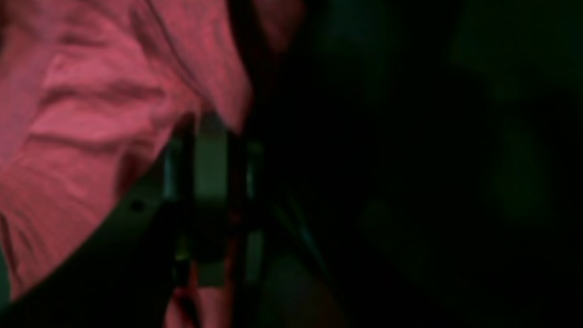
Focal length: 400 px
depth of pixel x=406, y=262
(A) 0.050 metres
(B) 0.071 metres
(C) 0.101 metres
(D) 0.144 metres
(D) 0.144 metres
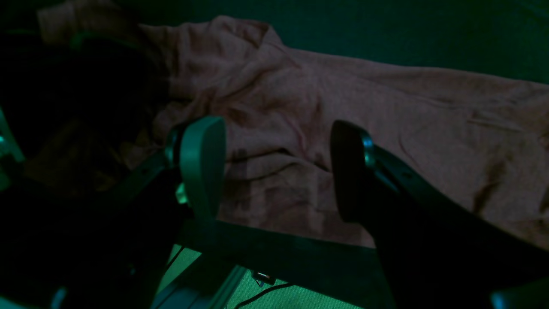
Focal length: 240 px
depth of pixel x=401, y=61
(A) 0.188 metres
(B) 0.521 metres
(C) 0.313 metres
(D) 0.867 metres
(A) 0.188 metres
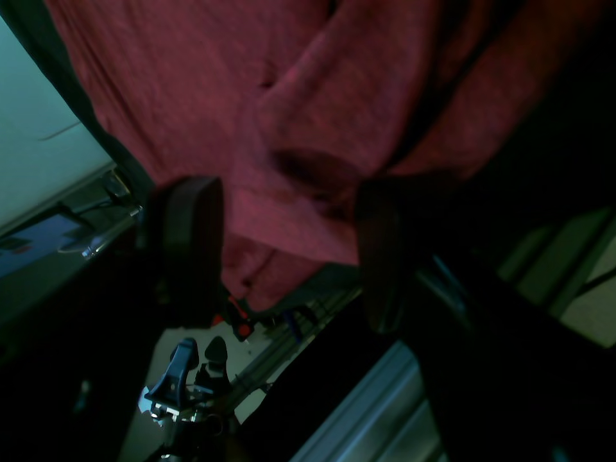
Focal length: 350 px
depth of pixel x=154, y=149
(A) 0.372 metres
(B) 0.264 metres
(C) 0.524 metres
(A) 0.372 metres
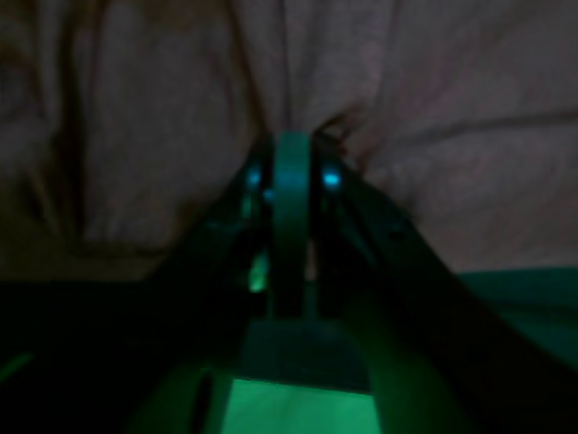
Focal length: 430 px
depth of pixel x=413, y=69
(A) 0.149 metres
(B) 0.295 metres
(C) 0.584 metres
(A) 0.149 metres
